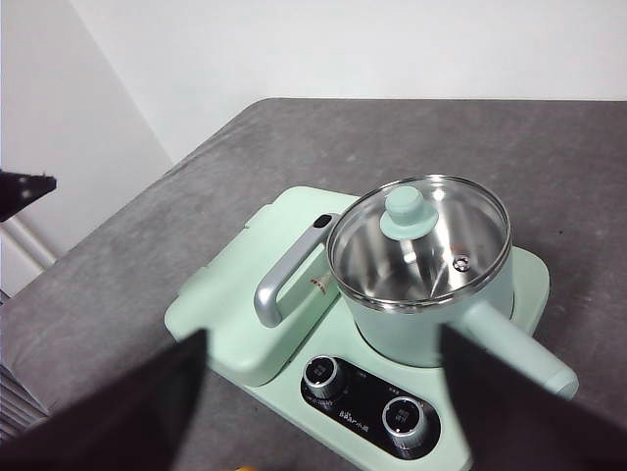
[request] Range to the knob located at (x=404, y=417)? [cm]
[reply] Approximately 34.5 cm
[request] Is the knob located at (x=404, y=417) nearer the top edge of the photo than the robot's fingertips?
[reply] No
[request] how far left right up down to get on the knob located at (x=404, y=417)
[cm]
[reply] 6.4 cm right / 18.5 cm down
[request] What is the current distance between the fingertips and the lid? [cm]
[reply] Approximately 26.1 cm
